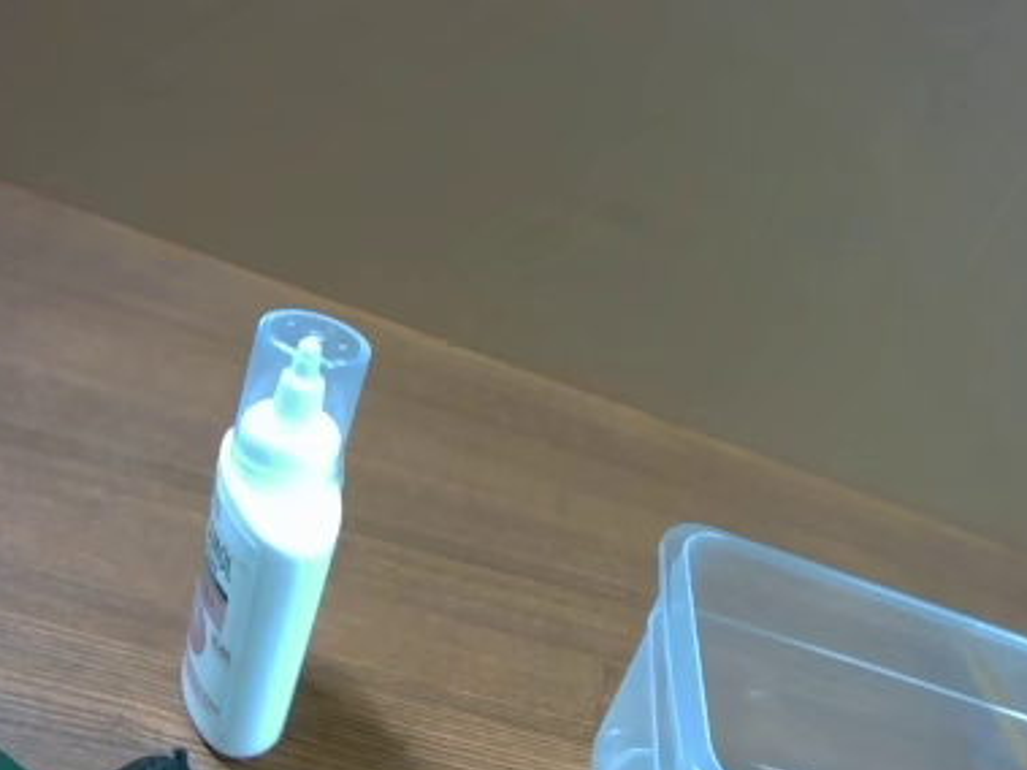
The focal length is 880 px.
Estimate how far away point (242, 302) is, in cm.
53.5
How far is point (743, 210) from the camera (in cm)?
55.9
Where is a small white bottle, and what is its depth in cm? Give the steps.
Pixel: (275, 524)
Edges: (209, 523), (335, 545)
Size in pixels = sqrt((335 - 209)**2 + (545 - 523)**2) = 128 px
Actual size ~ 3.4 cm
Depth = focal length * actual size / size in pixels = 880 * 3.4 / 128 = 23.4 cm
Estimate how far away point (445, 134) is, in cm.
53.1
